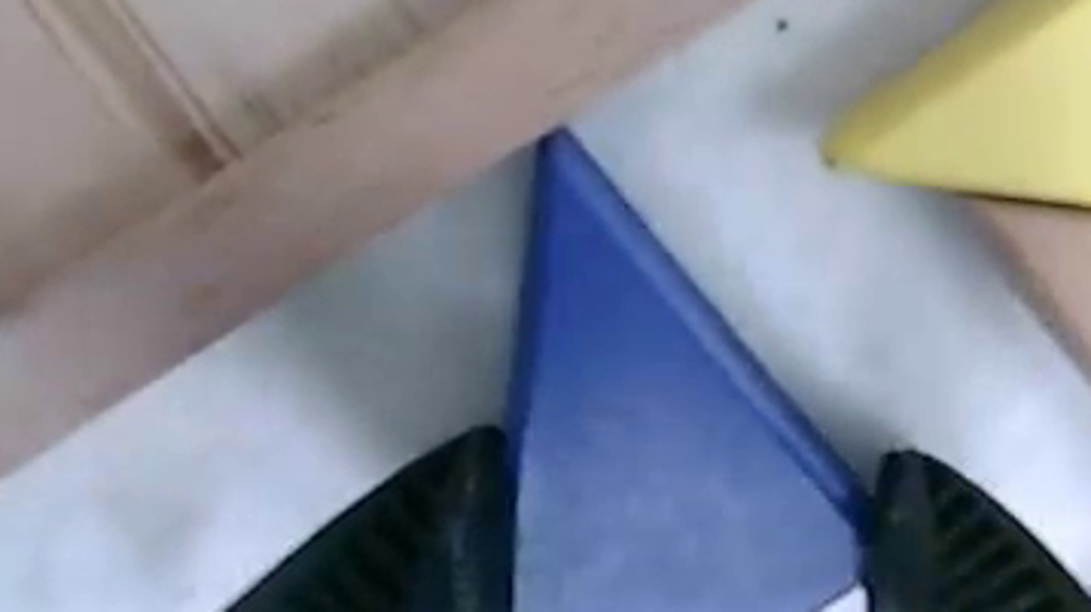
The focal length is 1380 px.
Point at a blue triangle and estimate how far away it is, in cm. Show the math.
Position in the image: (690, 510)
Edges: (515, 474), (857, 509)
Span in pixels = √((857 − 515)² + (509 − 474)²) = 344 px
Real span ≈ 3.1 cm
Distance from the camera = focal length × real span / span in pixels = 1380 × 3.1 / 344 = 12.4 cm
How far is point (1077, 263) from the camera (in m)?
0.11
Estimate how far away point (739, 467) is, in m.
0.12
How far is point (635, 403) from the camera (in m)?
0.12
